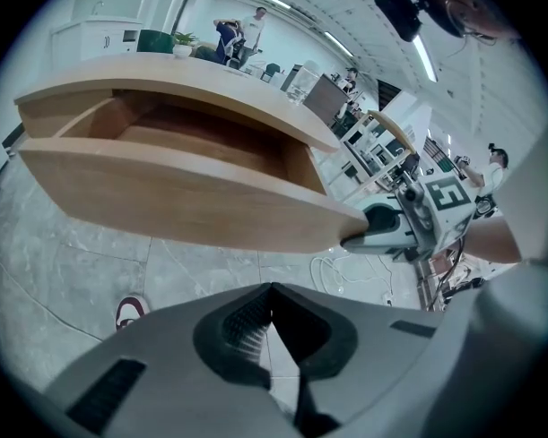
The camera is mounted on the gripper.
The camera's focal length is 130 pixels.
camera depth of pixel x=350, y=147: 733 millimeters
farther from viewpoint pixel x=311, y=234 vs pixel x=376, y=126: pixel x=376, y=126
distance camera to pixel x=350, y=242: 162 millimeters
nearest to cam (pixel x=319, y=105|pixel x=168, y=246): pixel x=168, y=246
pixel x=225, y=266 z distance from camera: 451 millimeters
line length pixel x=319, y=105 to pixel x=376, y=126: 3761 millimeters
